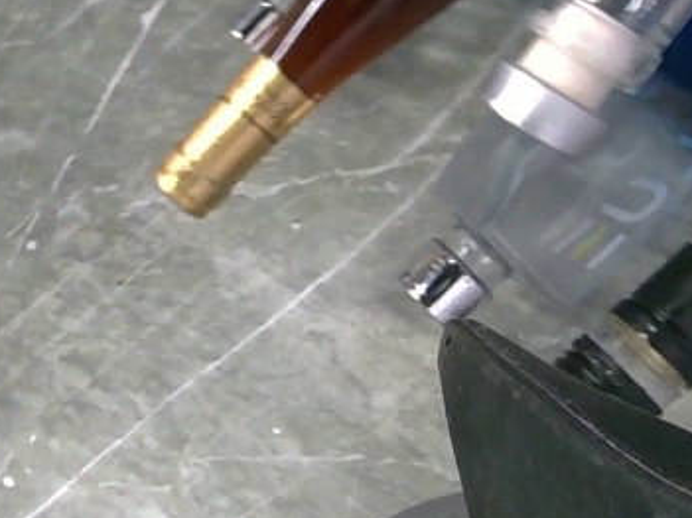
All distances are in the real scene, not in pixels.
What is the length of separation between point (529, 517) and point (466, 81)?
1.183ft

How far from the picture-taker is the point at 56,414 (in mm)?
481

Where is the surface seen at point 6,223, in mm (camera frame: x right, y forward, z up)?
(-219, 526, 22)

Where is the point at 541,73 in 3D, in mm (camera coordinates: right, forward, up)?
(48, 224, 47)

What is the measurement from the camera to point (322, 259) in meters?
0.450

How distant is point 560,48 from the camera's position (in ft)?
0.730

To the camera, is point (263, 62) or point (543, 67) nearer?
point (543, 67)

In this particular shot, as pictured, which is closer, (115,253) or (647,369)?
(647,369)

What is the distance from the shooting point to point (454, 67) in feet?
1.476

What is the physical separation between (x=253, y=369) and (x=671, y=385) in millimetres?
248

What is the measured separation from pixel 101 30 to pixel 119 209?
128mm

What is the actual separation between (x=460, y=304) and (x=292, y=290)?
5.28 inches

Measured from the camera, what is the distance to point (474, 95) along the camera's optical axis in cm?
44.3

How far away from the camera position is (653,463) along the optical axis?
0.087 m

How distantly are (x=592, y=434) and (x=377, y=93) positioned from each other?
38.2 cm

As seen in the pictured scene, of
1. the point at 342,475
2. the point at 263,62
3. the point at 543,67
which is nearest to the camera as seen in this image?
the point at 543,67

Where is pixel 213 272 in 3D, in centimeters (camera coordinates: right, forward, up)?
(-7.4, 46.9, -0.8)

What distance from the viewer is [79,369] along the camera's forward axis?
19.02 inches

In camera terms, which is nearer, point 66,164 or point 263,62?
point 263,62

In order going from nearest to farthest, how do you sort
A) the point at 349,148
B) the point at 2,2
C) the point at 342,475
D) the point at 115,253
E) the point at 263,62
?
the point at 263,62, the point at 342,475, the point at 349,148, the point at 115,253, the point at 2,2

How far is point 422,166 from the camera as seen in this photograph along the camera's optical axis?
17.44 inches

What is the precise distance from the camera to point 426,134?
44.7 centimetres

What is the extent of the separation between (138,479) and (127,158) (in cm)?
18.9
